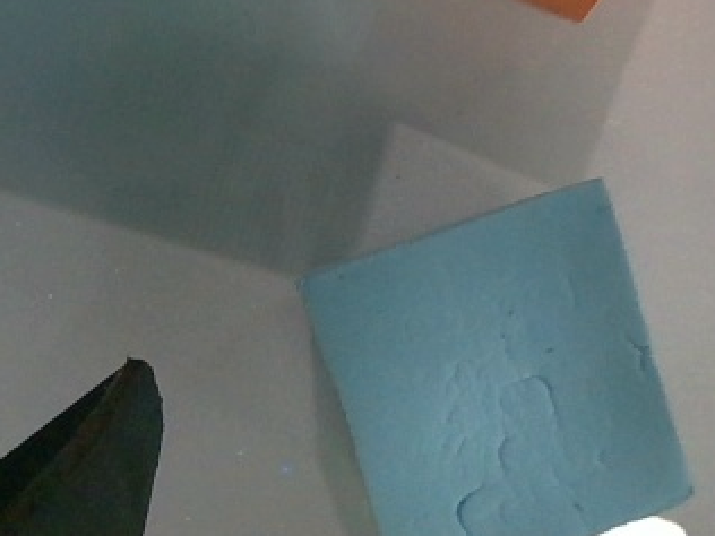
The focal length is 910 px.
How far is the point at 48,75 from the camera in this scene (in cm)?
22.2

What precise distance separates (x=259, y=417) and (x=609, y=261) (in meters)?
0.100

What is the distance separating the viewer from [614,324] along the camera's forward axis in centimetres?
15.9

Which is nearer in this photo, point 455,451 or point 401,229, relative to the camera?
point 455,451

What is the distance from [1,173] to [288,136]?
6.9 centimetres

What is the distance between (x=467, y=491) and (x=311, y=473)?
72 mm

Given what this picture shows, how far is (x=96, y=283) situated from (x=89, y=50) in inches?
2.22

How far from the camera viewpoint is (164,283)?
0.222 meters

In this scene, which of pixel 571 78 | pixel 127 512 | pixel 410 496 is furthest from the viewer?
pixel 571 78

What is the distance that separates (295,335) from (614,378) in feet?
0.288

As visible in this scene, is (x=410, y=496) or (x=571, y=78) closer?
(x=410, y=496)

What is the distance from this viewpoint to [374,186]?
0.222 metres

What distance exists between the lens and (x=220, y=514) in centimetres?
22.2

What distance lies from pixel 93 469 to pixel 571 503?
9.6 centimetres

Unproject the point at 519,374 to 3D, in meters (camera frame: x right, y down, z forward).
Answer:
(0.028, 0.019, 0.158)

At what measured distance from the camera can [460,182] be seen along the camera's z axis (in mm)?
221

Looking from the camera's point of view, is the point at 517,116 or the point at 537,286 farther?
the point at 517,116

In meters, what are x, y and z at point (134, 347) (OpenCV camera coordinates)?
(-0.053, 0.019, 0.223)

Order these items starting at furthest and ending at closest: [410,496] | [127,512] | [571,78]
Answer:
[571,78]
[410,496]
[127,512]

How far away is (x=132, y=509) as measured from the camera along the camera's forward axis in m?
0.097

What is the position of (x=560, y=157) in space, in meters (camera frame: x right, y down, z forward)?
(0.051, -0.028, 0.221)

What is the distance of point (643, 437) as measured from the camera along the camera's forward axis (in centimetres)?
15.8

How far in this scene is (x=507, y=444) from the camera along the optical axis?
0.158m
